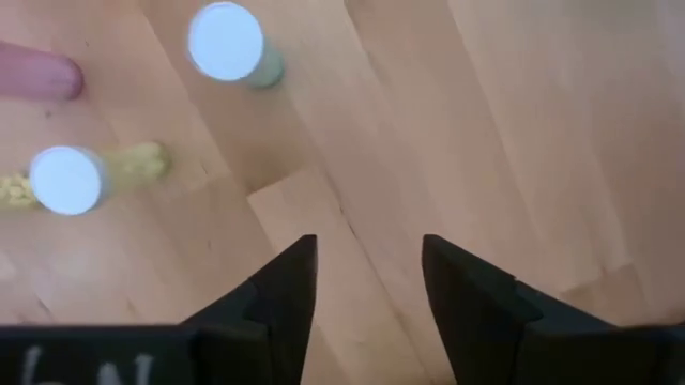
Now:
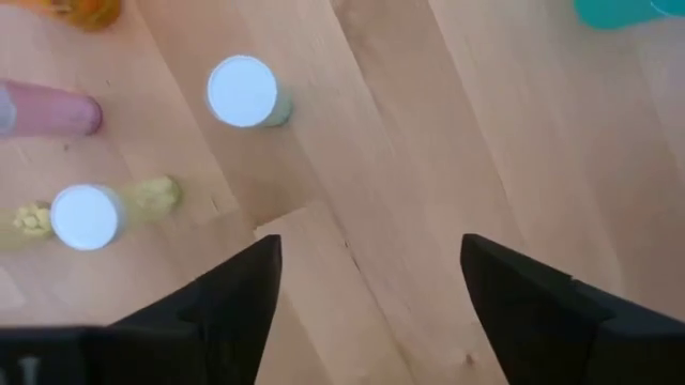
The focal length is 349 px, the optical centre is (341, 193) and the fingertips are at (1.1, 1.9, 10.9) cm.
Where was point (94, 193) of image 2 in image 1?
[75, 154]
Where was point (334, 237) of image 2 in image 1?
[329, 203]
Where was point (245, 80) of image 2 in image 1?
[230, 28]
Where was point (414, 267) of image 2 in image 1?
[412, 233]
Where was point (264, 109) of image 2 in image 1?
[250, 62]
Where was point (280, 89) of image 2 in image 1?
[268, 43]
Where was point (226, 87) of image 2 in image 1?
[208, 36]
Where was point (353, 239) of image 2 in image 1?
[350, 204]
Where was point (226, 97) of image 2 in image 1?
[208, 48]
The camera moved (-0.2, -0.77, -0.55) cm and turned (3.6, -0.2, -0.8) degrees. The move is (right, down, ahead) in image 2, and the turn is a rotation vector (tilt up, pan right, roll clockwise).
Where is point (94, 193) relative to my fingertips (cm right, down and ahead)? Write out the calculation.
Same point in image 1: (75, 154)
Lens distortion: small
Corrected for the turn = (75, 154) rotated by (-3.6, 0.2, 0.8) degrees = (79, 172)
Parallax in y = 172 - 193 = -21 px
Pixels from centre = 172 - 193 = -21 px
Depth = (focal length * move down - pixels from centre * move ahead) / parallax = (349 * (-0.77) - (-21) * (-0.55)) / (-21) = (-268.73 - 11.55) / (-21) = -280.28 / (-21) = 13.3 cm
Right of the camera = (x - centre x) * depth / focal length = (94 - 341) * 13.3 / 349 = -9.4 cm
Down from the camera = (y - centre y) * depth / focal length = (193 - 193) * 13.3 / 349 = 0.0 cm
Offset = (right, down, depth) - fingertips = (-9.4, 0.0, 13.3) - (1.1, 1.9, 10.9) = (-10.5, -1.9, 2.4) cm
Between the fingers? no
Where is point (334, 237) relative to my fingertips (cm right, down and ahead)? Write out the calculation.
Same point in image 1: (329, 203)
Lens distortion: small
Corrected for the turn = (329, 203) rotated by (-3.6, 0.2, 0.8) degrees = (330, 225)
Parallax in y = 225 - 237 = -12 px
Pixels from centre = 225 - 193 = 32 px
Depth = (focal length * move down - pixels from centre * move ahead) / parallax = (349 * (-0.77) - 32 * (-0.55)) / (-12) = (-268.73 - (-17.6)) / (-12) = -251.13 / (-12) = 20.9 cm
Right of the camera = (x - centre x) * depth / focal length = (334 - 341) * 20.9 / 349 = -0.4 cm
Down from the camera = (y - centre y) * depth / focal length = (237 - 193) * 20.9 / 349 = 2.6 cm
Offset = (right, down, depth) - fingertips = (-0.4, 2.6, 20.9) - (1.1, 1.9, 10.9) = (-1.5, 0.7, 10.0) cm
Between the fingers? no
